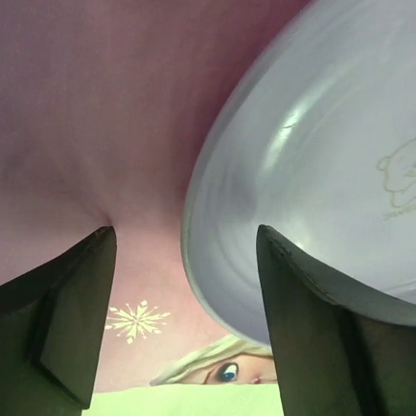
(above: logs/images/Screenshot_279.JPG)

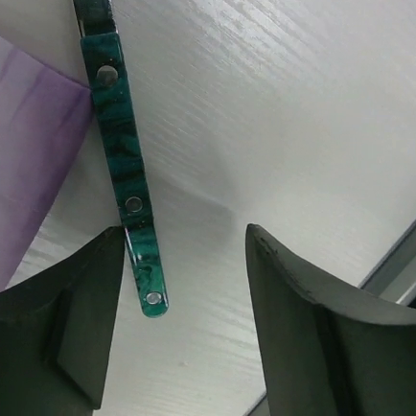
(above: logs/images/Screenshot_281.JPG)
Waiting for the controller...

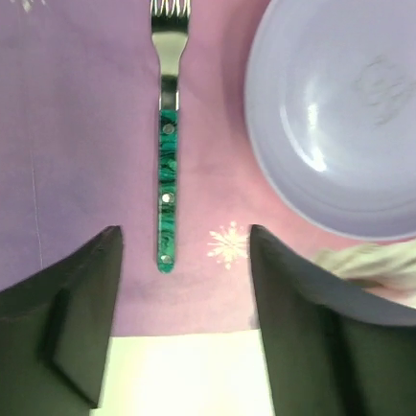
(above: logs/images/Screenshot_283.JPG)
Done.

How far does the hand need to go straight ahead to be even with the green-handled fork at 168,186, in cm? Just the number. 8.0
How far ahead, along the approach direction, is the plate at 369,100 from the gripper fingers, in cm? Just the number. 12.6
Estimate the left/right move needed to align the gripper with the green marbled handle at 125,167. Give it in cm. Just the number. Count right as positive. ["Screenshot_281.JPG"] -2.1
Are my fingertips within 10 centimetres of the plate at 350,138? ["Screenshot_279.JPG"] yes
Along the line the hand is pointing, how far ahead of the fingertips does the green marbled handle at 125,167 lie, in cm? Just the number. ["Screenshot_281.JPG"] 0.9
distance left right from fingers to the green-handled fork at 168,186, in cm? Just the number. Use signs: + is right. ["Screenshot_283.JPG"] -1.1
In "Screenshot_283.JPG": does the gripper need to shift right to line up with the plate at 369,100 yes
